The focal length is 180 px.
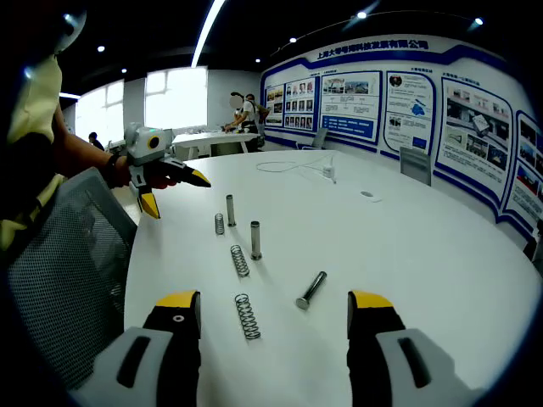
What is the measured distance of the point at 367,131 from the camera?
2.032m

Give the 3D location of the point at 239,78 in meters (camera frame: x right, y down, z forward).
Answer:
(-0.950, -3.587, 3.839)

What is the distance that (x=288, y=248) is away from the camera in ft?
0.890

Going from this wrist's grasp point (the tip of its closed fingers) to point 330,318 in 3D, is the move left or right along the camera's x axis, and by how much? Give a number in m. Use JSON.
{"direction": "right", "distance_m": 0.057}

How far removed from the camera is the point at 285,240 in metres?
0.291

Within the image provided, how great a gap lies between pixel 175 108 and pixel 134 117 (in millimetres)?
1137

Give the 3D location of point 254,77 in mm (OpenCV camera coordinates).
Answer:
(-553, -3731, 4004)

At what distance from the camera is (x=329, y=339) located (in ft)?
0.462

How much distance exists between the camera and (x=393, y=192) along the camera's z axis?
53.6cm

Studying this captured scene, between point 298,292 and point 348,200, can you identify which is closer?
point 298,292

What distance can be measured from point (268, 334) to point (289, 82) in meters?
4.152

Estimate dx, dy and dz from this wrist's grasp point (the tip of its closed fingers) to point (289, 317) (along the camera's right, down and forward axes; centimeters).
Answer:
(1.2, 5.3, 4.2)

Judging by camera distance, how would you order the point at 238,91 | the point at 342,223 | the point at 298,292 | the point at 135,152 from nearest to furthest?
the point at 298,292 < the point at 135,152 < the point at 342,223 < the point at 238,91

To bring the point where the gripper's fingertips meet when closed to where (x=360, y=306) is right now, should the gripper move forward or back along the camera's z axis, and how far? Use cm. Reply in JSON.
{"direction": "back", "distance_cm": 5.3}

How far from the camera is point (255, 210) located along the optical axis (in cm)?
37.6

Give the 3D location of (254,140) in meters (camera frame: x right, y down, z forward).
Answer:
(-0.297, -1.011, 2.438)

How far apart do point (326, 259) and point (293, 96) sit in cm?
381.5

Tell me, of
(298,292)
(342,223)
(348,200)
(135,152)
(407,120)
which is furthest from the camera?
(407,120)

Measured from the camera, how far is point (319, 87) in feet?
8.230

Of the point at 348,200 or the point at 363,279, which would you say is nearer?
the point at 363,279

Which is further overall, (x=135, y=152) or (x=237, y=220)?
(x=237, y=220)

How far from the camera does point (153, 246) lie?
25.1cm

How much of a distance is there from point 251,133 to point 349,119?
1.468 meters

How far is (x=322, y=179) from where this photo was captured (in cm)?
59.4

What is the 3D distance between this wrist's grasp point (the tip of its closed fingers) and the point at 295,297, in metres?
0.081

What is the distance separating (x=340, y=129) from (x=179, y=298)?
9.523 ft

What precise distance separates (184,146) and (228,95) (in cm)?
301.9
